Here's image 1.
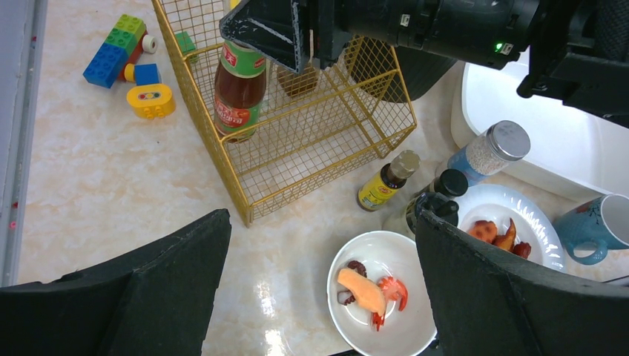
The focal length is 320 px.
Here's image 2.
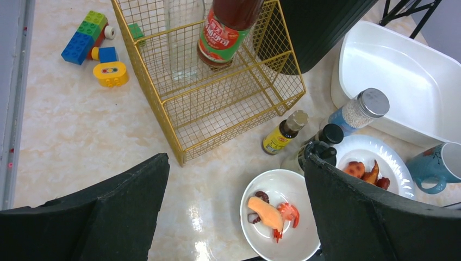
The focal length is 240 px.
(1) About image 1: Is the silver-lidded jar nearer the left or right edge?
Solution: right
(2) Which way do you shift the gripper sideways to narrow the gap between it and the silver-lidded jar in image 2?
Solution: right
